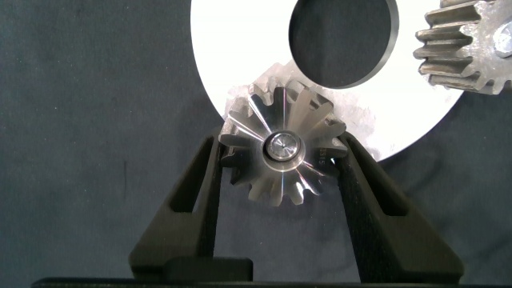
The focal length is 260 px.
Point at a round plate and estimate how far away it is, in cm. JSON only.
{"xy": [392, 108], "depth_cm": 13.4}
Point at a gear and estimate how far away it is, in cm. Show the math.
Pixel: (282, 128)
Edges: (225, 122), (333, 162)
Size in the image = sqrt((333 - 225)**2 + (162 - 122)**2) = 115 px
Physical size ~ 4.7 cm
Distance from the camera = focal length * physical size / size in the image = 260 * 4.7 / 115 = 10.6 cm
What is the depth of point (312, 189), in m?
0.107
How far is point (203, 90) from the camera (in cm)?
13.3
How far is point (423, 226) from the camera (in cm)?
7.4
